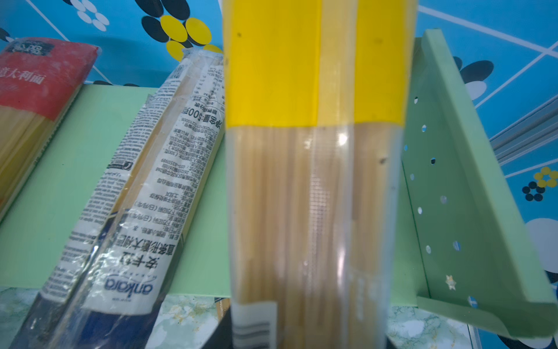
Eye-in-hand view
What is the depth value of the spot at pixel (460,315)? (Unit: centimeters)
The spot at pixel (460,315) sits about 11.2cm away.
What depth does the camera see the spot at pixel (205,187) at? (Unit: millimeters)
Its depth is about 182mm.
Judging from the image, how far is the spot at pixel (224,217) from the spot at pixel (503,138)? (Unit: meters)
roughly 0.495m
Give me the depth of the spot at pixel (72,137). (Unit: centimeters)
Depth: 19.9cm.
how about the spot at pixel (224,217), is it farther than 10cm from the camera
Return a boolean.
True
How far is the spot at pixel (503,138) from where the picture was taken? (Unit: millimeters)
The spot at pixel (503,138) sits about 360mm away.
